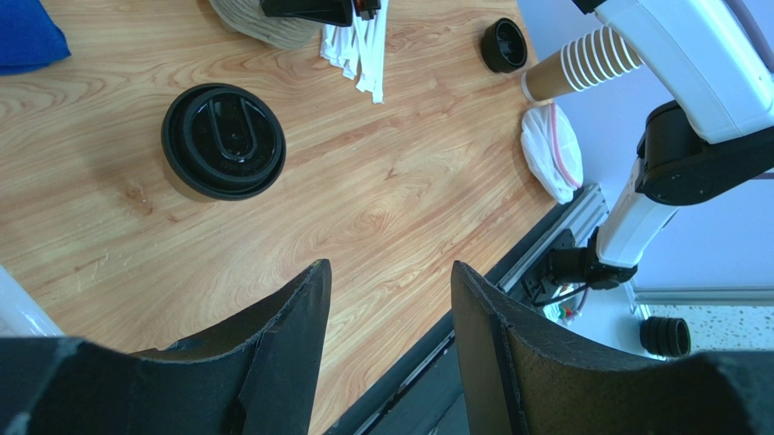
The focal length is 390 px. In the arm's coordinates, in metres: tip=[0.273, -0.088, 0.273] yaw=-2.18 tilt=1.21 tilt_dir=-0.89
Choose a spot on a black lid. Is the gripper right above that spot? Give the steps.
Black lid: pixel (221, 130)
Where the gripper would land: (213, 295)
Error right in the image ~ -0.032 m (measured in the arm's xy plane; from this camera angle, the point appears right of the landing spot)
Error up in the image ~ 0.113 m
Image right, in the arm's axes = (cos(yaw), sin(yaw)) = (cos(-2.18), sin(-2.18)) = (-0.572, -0.820)
Image up, in the arm's axes = (-sin(yaw), cos(yaw)) = (0.820, -0.572)
Move = error right * image right + error up * image up = -0.032 * (-0.572, -0.820) + 0.113 * (0.820, -0.572) = (0.111, -0.038) m
New position = tip + move = (0.273, -0.088) + (0.111, -0.038) = (0.384, -0.126) m
Length of the move = sqrt(0.111**2 + (-0.038)**2) = 0.117 m
Lined up (within 0.02 m)? 0.117 >= 0.02, so no
